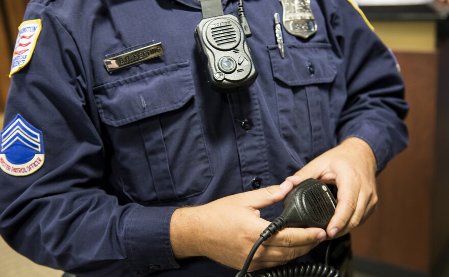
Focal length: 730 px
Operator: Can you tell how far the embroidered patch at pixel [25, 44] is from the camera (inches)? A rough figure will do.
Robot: 33 in.
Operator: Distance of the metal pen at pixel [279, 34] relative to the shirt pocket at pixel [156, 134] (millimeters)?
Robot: 203 mm.
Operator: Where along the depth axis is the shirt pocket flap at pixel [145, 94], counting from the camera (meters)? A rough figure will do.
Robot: 0.87 m.
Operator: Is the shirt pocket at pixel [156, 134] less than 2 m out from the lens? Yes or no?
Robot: Yes.
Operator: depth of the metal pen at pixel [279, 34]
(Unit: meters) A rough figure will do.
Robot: 0.93 m.
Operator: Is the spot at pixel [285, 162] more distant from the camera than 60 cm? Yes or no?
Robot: Yes.
